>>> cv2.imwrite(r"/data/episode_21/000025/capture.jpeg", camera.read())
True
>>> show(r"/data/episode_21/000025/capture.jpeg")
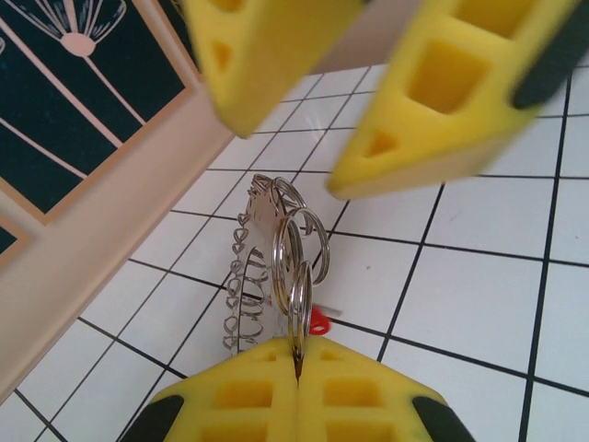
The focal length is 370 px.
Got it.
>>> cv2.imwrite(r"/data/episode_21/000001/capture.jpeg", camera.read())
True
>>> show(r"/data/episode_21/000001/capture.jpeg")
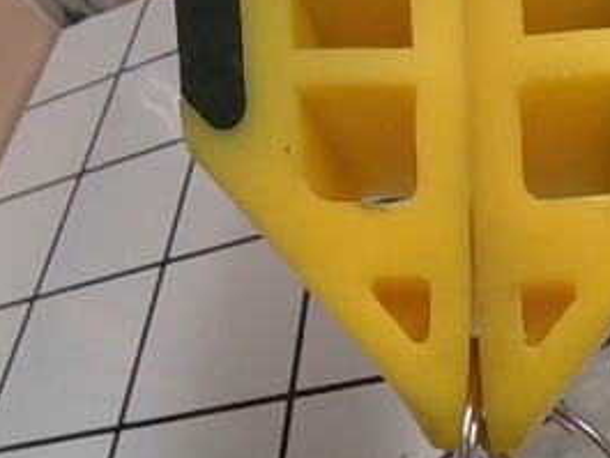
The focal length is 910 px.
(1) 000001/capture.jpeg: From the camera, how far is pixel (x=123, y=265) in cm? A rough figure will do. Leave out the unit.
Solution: 54
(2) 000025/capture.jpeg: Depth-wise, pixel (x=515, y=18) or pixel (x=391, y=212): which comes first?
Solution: pixel (x=515, y=18)
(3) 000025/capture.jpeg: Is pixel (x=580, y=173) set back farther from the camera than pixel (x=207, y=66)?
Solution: yes
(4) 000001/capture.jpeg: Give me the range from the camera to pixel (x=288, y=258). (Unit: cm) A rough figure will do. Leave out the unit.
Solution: 8
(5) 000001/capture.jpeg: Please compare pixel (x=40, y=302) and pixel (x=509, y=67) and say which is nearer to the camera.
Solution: pixel (x=509, y=67)
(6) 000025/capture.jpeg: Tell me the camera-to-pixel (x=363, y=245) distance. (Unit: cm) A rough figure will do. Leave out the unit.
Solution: 38
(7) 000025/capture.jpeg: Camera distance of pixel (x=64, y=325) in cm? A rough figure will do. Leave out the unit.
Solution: 49
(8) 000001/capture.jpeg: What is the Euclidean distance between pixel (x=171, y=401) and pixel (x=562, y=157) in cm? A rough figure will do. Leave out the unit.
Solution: 38
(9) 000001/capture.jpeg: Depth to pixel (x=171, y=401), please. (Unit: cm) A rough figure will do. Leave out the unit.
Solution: 45
